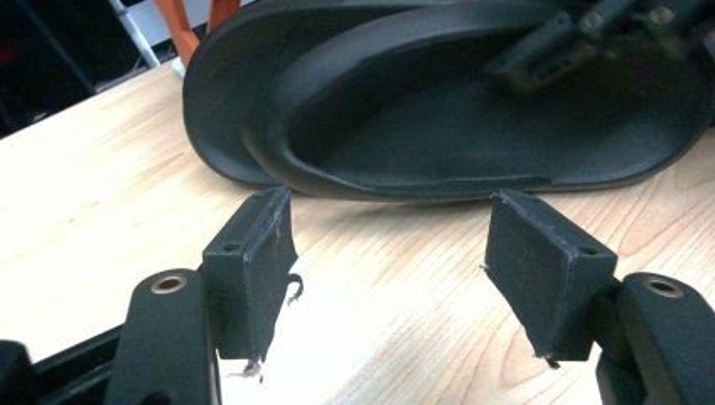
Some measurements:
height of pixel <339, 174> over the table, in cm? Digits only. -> 3.7
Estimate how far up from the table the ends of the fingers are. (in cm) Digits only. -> 8.0
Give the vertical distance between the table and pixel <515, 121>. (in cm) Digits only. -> 3.7
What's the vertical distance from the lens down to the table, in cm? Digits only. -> 16.9
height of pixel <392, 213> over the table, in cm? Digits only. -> 0.0
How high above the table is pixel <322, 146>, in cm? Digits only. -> 5.0
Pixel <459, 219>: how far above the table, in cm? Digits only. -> 0.0
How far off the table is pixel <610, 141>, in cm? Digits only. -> 2.1
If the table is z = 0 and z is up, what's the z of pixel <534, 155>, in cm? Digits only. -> 2.0
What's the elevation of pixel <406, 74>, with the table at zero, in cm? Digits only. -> 7.3
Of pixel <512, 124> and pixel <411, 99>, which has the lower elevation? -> pixel <512, 124>
